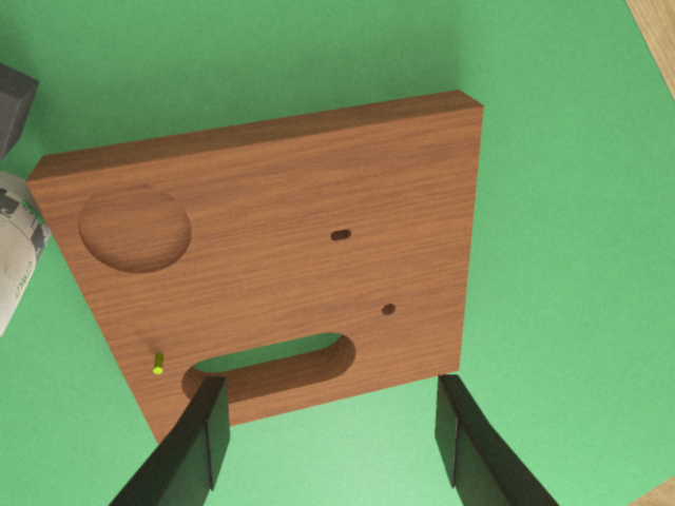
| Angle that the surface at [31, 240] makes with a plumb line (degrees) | 0 degrees |
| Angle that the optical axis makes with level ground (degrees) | 54 degrees |
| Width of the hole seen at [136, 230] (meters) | 0.05 m |
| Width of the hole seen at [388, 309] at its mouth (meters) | 0.01 m |
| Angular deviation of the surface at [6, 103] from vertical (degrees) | 90 degrees |
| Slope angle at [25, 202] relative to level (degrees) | 89 degrees |
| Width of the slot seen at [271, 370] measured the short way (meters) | 0.04 m |
